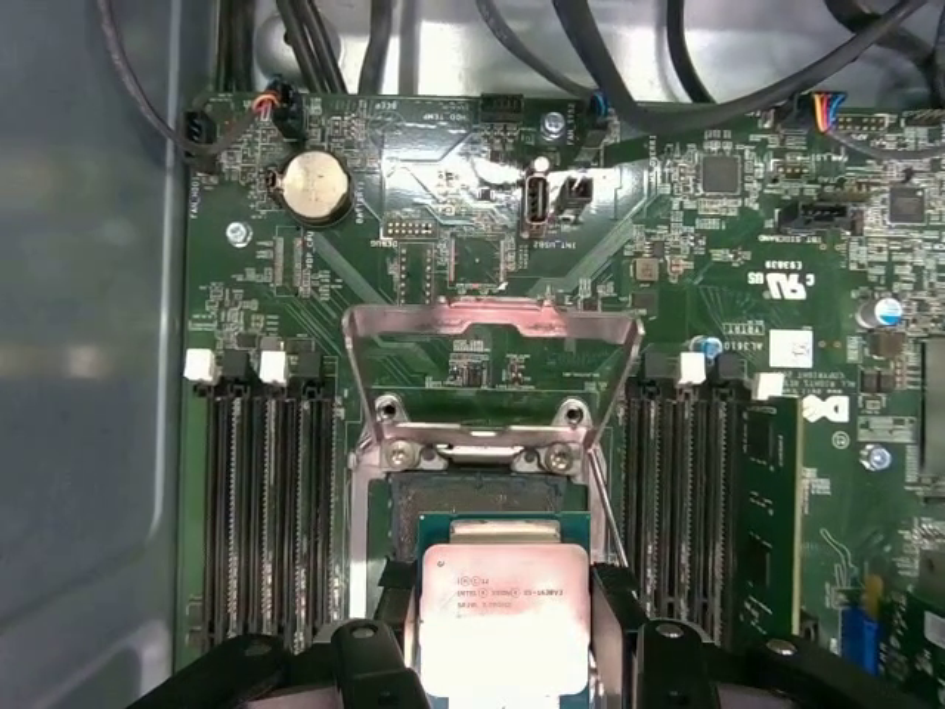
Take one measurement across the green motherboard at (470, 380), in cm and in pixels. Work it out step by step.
Actual span ≈ 21.7 cm
Edge pixels: (192, 380), (923, 380)
Span in pixels = 923 − 192 = 731 px
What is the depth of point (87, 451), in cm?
13.8
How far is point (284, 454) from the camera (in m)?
0.174
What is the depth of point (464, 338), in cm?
17.8
